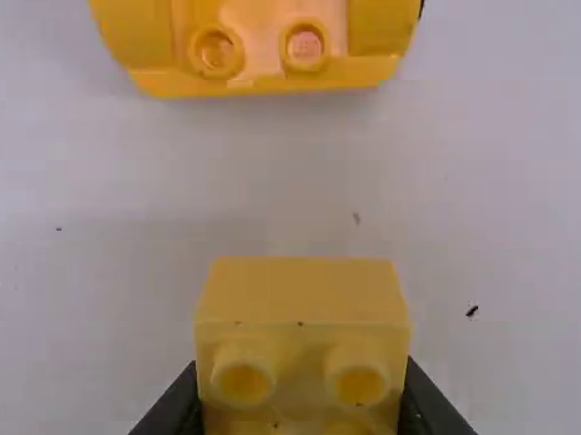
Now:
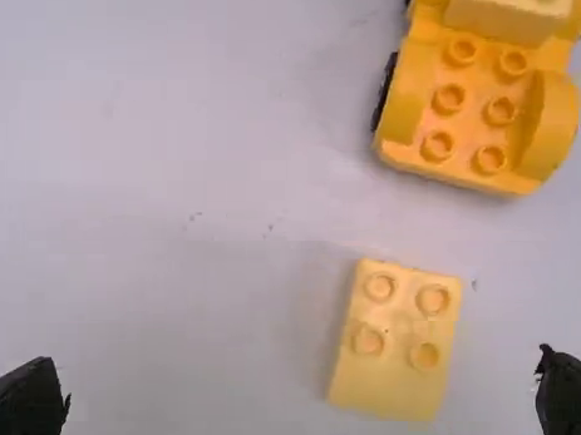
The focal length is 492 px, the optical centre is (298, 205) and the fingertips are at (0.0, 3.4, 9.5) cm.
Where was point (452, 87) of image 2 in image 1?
out of view
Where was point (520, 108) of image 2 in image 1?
out of view
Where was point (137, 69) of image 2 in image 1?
out of view
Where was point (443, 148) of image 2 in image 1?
[227, 52]
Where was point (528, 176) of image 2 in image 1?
[374, 51]
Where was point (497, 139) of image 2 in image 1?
[309, 6]
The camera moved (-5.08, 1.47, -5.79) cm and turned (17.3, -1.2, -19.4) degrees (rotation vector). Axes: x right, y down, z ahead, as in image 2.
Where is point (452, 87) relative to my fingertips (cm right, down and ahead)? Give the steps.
In image 1: out of view, so can't triangulate
Estimated depth ≈ 15.3 cm
Right of the camera = (x − centre x) × depth / focal length = (452 − 298) × 15.3 / 492 = 4.8 cm
Down from the camera = (y − centre y) × depth / focal length = (87 − 205) × 15.3 / 492 = -3.7 cm
Offset = (right, down, depth) − fingertips = (4.8, -3.7, 15.3) − (0.0, 3.4, 9.5) = (4.8, -7.1, 5.8) cm
Between the fingers? no
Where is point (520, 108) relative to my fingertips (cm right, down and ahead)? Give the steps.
In image 1: out of view, so can't triangulate
Estimated depth ≈ 15.3 cm
Right of the camera = (x − centre x) × depth / focal length = (520 − 298) × 15.3 / 492 = 6.9 cm
Down from the camera = (y − centre y) × depth / focal length = (108 − 205) × 15.3 / 492 = -3.0 cm
Offset = (right, down, depth) − fingertips = (6.9, -3.0, 15.3) − (0.0, 3.4, 9.5) = (6.9, -6.4, 5.8) cm
Between the fingers? no
